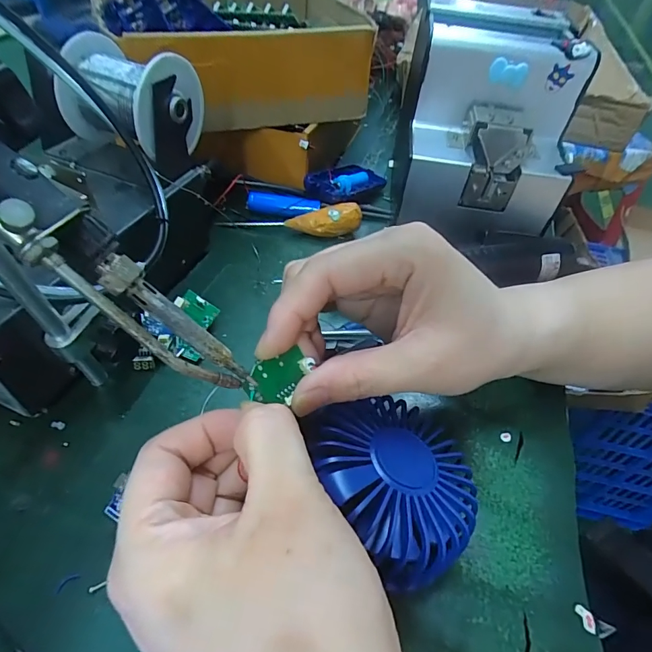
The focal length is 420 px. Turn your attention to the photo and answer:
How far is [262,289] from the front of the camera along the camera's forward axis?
32.8 centimetres

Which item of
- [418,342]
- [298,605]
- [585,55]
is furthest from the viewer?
[585,55]

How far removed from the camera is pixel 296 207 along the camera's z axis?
0.38m

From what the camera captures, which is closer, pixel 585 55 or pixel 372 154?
pixel 585 55

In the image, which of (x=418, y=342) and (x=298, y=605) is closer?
(x=298, y=605)

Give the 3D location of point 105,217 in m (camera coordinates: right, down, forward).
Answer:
(-0.137, -0.067, 0.262)

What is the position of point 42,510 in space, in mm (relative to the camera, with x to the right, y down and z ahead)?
(-144, 93, 214)

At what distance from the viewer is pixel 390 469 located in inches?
7.32

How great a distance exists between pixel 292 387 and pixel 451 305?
0.08 metres

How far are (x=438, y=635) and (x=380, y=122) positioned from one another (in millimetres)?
522

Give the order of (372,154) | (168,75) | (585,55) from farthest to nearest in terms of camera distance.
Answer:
(372,154) → (585,55) → (168,75)

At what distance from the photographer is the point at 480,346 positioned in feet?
0.61

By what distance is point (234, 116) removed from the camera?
0.35 m

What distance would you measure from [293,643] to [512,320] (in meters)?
0.16

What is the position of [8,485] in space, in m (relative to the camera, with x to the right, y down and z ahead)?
(-0.165, 0.083, 0.219)

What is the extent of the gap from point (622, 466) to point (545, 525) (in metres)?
0.74

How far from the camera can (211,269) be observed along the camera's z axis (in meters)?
0.34

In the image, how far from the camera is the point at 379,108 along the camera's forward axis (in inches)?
20.70

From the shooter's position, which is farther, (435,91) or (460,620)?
(435,91)

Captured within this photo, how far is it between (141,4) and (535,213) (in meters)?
0.36

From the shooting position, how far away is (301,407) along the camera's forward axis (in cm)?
17.7

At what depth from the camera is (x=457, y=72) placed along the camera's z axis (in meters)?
0.32

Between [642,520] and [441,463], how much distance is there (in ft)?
3.27
